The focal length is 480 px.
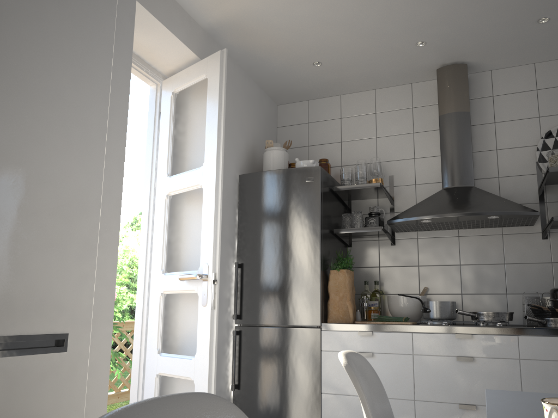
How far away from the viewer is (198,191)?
2.87 meters

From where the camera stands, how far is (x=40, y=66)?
1157 millimetres

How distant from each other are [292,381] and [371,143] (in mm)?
1816

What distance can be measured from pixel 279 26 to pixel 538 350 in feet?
7.44

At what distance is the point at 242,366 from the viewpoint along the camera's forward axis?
2976 mm

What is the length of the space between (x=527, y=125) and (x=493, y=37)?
0.64m

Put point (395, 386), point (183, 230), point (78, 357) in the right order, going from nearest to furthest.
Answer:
point (78, 357) < point (395, 386) < point (183, 230)

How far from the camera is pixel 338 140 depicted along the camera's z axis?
3.70 m

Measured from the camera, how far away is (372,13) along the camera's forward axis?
9.00 ft

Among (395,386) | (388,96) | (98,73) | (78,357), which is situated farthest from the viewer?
(388,96)

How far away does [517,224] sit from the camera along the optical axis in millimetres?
3069

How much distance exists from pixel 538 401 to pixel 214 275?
1551 mm

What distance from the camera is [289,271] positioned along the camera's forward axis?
9.67 ft

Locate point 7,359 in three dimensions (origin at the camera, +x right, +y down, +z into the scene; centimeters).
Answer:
(-58, 28, 103)

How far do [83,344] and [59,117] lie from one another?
0.57m

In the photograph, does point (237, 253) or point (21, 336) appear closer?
point (21, 336)

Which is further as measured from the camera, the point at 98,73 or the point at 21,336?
the point at 98,73

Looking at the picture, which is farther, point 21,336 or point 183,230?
point 183,230

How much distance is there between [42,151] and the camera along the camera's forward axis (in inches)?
45.2

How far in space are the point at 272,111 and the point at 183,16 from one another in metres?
1.27

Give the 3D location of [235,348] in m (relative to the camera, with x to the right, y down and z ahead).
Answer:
(-0.27, 0.74, 2.98)

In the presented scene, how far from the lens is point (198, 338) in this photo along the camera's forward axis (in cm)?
243

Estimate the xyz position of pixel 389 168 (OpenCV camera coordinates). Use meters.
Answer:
(0.81, -0.43, 3.51)
